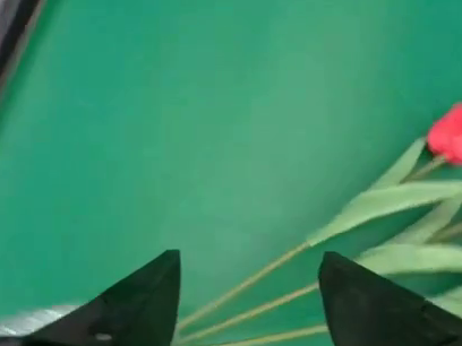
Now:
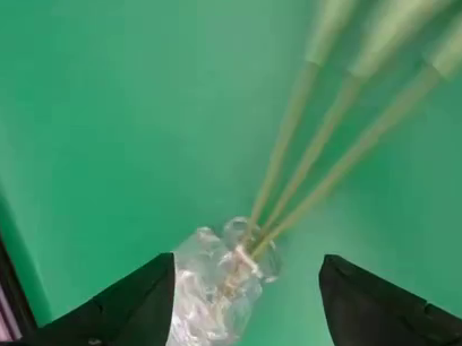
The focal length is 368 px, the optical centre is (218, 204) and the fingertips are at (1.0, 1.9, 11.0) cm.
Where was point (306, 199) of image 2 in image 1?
[229, 343]
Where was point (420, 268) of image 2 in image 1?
out of view
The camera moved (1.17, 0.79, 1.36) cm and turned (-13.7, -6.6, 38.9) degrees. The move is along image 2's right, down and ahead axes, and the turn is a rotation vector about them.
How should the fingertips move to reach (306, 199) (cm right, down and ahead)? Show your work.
Same point in image 1: (229, 343)
Lens distortion: small, but the parallax is too slight for a reliable depth
Depth ~ 24.8 cm
Right of the camera = (x - centre x) * depth / focal length = (306 - 218) * 24.8 / 368 = 5.9 cm
Down from the camera = (y - centre y) * depth / focal length = (199 - 204) * 24.8 / 368 = -0.3 cm
Offset = (right, down, depth) - fingertips = (5.9, -0.3, 24.8) - (1.0, 1.9, 11.0) = (4.9, -2.2, 13.8) cm
Between the fingers? no
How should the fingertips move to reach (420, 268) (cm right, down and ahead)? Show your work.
Same point in image 1: out of view, so can't triangulate
Depth ~ 23.7 cm
Right of the camera = (x - centre x) * depth / focal length = (420 - 218) * 23.7 / 368 = 13.0 cm
Down from the camera = (y - centre y) * depth / focal length = (268 - 204) * 23.7 / 368 = 4.1 cm
Offset = (right, down, depth) - fingertips = (13.0, 4.1, 23.7) - (1.0, 1.9, 11.0) = (12.0, 2.2, 12.7) cm
Between the fingers? no
